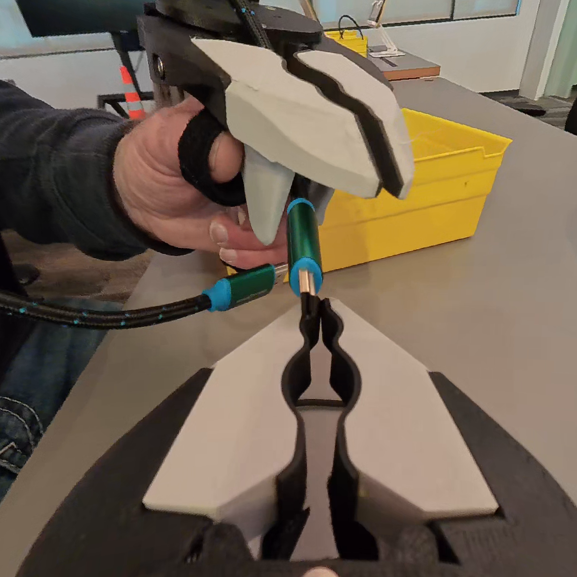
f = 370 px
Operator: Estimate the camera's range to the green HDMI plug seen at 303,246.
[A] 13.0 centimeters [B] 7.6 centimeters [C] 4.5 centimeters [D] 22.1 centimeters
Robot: [A] 13.0 centimeters
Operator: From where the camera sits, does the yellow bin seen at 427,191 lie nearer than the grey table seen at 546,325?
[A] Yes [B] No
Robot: [B] No
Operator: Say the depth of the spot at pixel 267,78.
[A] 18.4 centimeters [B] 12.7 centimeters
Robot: [B] 12.7 centimeters
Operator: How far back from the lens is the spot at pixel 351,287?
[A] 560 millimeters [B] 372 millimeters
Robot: [B] 372 millimeters
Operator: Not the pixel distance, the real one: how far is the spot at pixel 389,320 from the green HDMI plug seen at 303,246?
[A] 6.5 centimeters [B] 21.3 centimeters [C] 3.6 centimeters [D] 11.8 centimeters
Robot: [B] 21.3 centimeters
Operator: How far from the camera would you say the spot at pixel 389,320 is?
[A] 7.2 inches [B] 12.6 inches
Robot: [B] 12.6 inches
